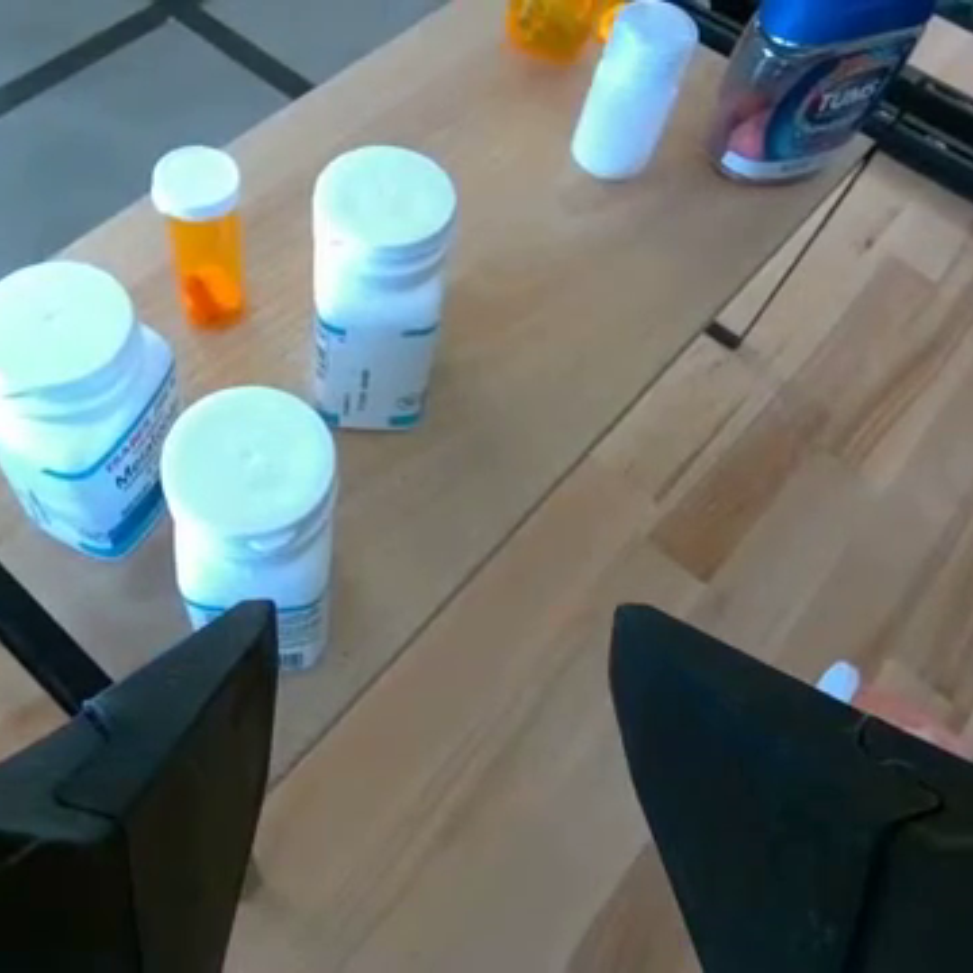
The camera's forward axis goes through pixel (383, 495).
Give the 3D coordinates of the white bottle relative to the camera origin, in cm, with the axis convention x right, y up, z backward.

(9.5, 15.4, -33.0)

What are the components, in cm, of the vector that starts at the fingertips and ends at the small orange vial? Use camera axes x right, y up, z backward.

(-6.8, 10.2, -16.7)

